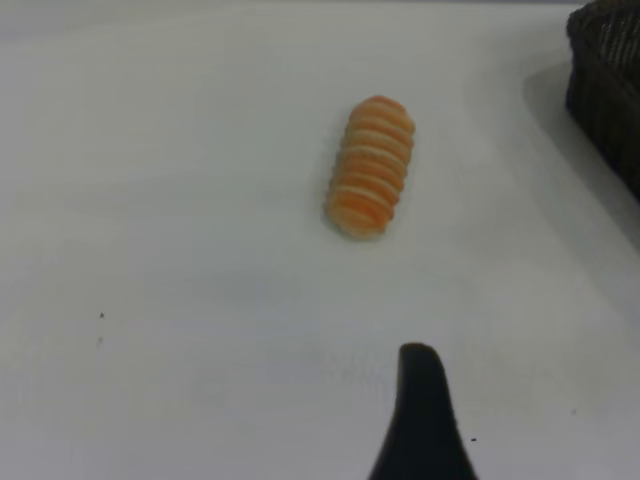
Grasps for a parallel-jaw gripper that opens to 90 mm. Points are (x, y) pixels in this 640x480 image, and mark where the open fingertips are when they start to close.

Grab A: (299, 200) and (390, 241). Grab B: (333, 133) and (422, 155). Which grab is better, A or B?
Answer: B

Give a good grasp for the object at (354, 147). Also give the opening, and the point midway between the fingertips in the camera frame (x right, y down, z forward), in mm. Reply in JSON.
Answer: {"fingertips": [[325, 158], [416, 183]], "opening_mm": 86, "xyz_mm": [40, -70, 561]}

